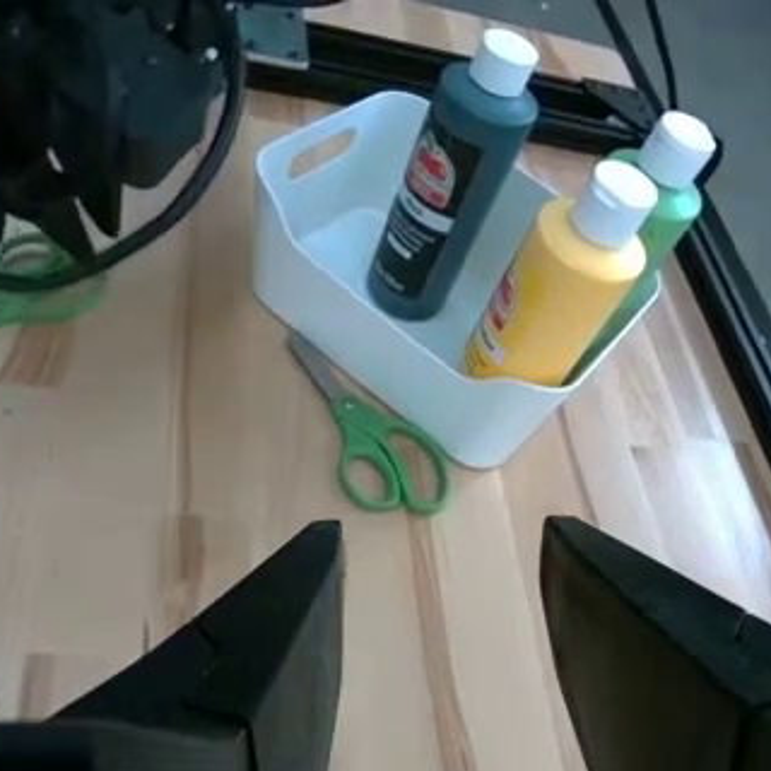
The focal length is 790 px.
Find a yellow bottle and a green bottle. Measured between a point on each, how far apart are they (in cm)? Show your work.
Yellow bottle: at (577, 266), depth ≈ 30.8 cm
Green bottle: at (673, 155), depth ≈ 34.2 cm
Offset across the image ≈ 7.6 cm
Depth offset = 34.2 - 30.8 = 3.4 cm
Straight-line distance = sqrt(offset across the image^2 + depth offset^2) = sqrt(7.6^2 + 3.4^2) = 8.3 cm
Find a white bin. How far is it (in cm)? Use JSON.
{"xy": [480, 418], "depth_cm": 38.0}
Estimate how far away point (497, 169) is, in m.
0.377
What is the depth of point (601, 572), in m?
0.091
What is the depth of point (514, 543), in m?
0.397
